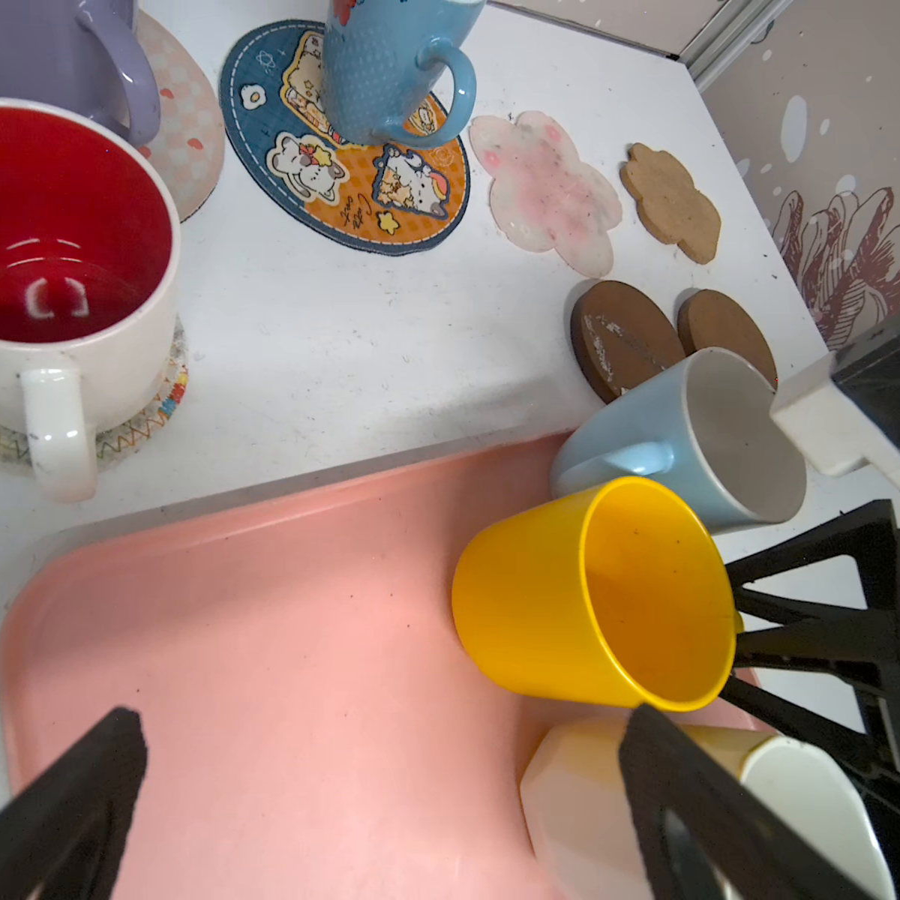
Would the NumPy slice img[:, img.shape[1] // 2:] include the scuffed brown disc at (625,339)? -> yes
Which side of the photo is the scuffed brown disc not on, left or right? -> left
